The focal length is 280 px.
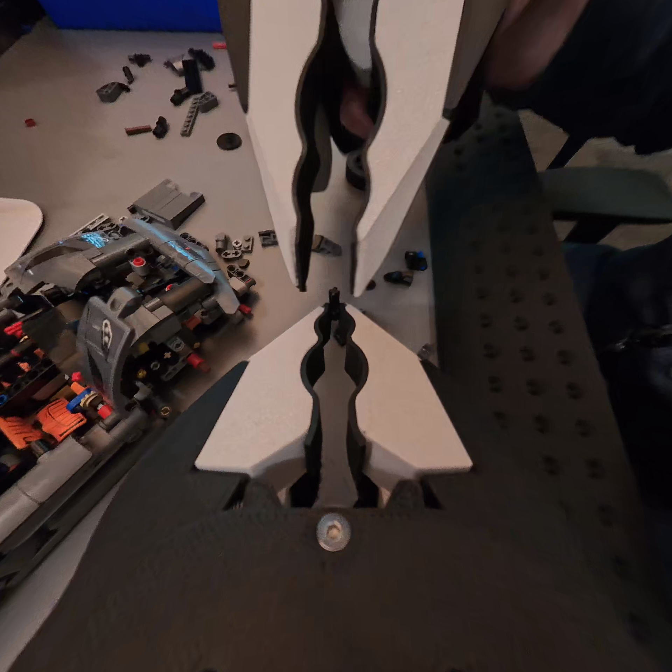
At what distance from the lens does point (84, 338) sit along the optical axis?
0.373ft

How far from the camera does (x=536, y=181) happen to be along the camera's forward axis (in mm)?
247

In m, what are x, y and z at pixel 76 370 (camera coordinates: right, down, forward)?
(-0.132, 0.018, 0.143)

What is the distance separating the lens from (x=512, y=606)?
41mm

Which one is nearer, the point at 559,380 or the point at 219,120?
the point at 559,380

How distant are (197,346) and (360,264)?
0.441ft

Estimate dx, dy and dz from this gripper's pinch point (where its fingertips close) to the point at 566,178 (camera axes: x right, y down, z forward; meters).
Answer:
(0.325, -0.206, 0.245)

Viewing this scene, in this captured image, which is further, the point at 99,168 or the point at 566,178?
the point at 566,178

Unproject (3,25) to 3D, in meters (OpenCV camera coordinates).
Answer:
(-0.394, -0.368, 0.334)

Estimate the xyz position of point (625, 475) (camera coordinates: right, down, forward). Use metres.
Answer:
(0.157, 0.076, 0.153)

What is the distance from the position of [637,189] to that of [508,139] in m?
0.29

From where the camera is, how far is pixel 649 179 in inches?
16.21

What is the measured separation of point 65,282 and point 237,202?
0.15 metres

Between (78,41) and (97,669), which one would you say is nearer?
(97,669)

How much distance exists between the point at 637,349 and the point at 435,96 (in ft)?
0.82

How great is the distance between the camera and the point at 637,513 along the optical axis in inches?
5.74

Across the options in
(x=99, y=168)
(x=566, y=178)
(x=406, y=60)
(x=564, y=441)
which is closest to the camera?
(x=406, y=60)

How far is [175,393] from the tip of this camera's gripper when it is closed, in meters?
0.12

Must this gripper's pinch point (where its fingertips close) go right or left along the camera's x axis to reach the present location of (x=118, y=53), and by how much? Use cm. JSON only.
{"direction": "left", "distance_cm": 26.7}

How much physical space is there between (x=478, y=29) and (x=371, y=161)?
0.04 metres

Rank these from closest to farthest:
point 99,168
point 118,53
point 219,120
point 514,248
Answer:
1. point 514,248
2. point 99,168
3. point 219,120
4. point 118,53

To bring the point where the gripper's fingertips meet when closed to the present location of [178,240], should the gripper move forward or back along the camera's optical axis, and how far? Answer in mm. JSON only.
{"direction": "forward", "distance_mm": 37}

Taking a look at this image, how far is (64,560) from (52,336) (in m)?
0.12

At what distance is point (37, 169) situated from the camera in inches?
10.30

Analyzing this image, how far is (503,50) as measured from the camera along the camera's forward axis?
161 millimetres

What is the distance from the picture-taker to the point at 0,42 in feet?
1.09

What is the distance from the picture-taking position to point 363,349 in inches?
3.93
